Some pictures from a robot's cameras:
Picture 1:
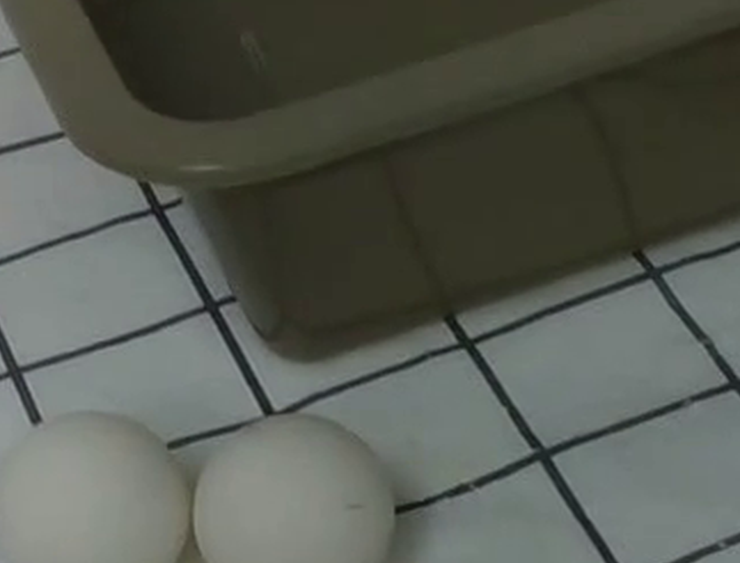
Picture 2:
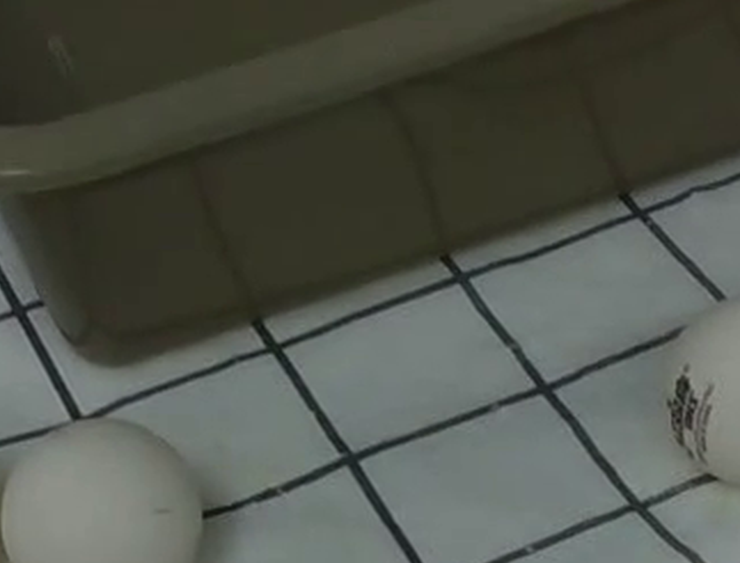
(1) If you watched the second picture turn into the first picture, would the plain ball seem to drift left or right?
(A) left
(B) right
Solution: B
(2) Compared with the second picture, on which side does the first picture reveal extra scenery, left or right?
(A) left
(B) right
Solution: A
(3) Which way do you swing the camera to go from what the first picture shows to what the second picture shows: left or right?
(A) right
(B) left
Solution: A
